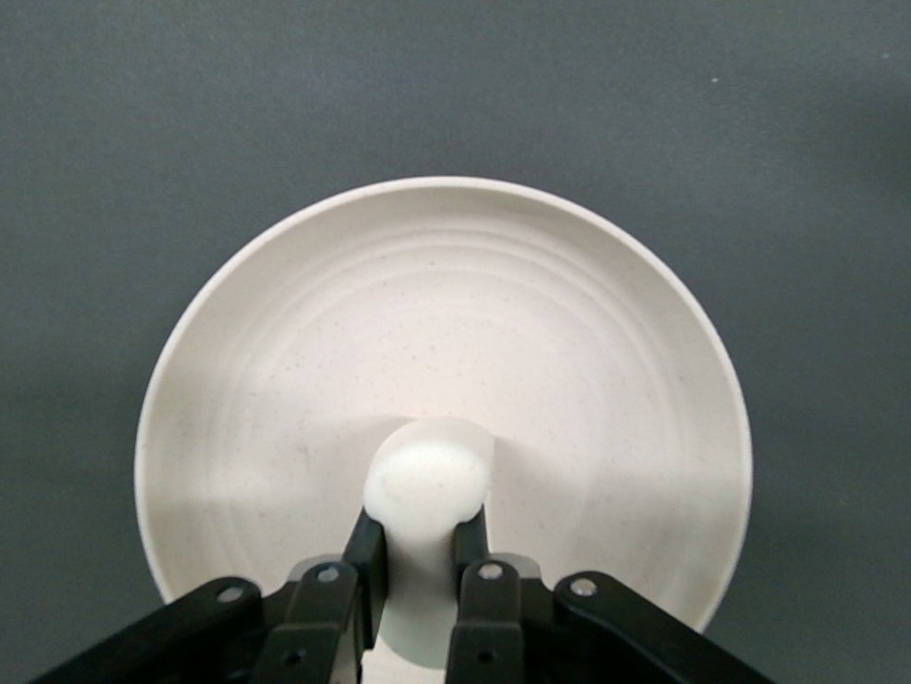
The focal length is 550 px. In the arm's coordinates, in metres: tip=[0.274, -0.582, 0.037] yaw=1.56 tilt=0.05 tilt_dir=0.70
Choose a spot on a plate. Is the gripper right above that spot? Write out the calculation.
Plate: at (478, 299)
Going straight down, the gripper lands at: (425, 556)
Gap right in the picture ≈ 0.019 m
Gap up in the picture ≈ 0.074 m
Picture right, in the arm's axes = (cos(yaw), sin(yaw)) = (cos(1.56), sin(1.56)) = (0.011, 1.000)
Picture up, in the arm's axes = (-sin(yaw), cos(yaw)) = (-1.000, 0.011)
Move = gap right × picture right + gap up × picture up = 0.019 × (0.011, 1.000) + 0.074 × (-1.000, 0.011) = (-0.074, 0.020) m
New position = tip + move = (0.274, -0.582) + (-0.074, 0.020) = (0.200, -0.562) m
Distance to move = √((-0.074)² + 0.020²) = 0.077 m
Lined up (within 0.02 m)? 0.077 ≥ 0.02, so no
